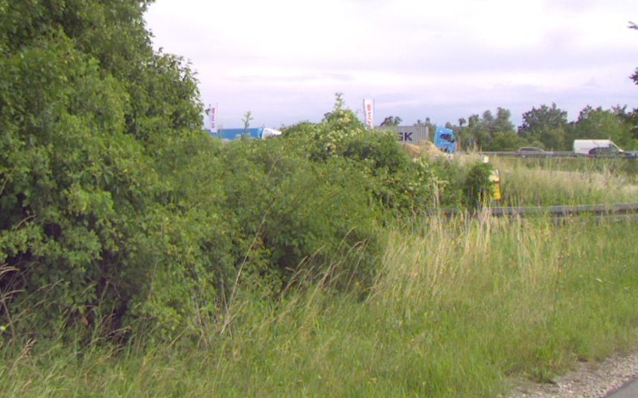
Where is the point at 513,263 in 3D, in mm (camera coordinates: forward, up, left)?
(9973, -761, -2335)

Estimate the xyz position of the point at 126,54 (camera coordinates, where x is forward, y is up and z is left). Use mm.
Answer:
(8423, 1621, 2250)

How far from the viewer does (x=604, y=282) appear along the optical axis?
858 cm

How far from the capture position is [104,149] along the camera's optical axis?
5861 millimetres

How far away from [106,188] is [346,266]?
3210 millimetres

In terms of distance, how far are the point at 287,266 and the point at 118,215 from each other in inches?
106

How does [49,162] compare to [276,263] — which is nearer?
[49,162]

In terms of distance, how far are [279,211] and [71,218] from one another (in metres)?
2.64

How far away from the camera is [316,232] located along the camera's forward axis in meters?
7.80

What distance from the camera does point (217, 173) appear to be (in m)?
9.12

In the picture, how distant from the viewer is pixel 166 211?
19.4 ft

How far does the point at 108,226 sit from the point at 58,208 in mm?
426

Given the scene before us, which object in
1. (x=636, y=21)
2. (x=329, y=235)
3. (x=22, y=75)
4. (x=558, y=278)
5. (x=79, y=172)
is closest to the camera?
(x=22, y=75)

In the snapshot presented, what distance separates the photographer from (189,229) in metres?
5.79

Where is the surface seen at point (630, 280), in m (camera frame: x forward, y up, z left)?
(9.07, -0.84, -3.32)

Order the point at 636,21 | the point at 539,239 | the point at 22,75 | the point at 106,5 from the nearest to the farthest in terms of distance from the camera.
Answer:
1. the point at 22,75
2. the point at 106,5
3. the point at 539,239
4. the point at 636,21

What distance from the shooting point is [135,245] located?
5890 mm

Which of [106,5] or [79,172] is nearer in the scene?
[79,172]

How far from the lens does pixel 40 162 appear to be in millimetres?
5214

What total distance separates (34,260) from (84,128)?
3.69ft

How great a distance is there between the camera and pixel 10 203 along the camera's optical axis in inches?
214

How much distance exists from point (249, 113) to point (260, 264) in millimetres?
1517

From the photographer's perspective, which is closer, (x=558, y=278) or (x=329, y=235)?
(x=329, y=235)
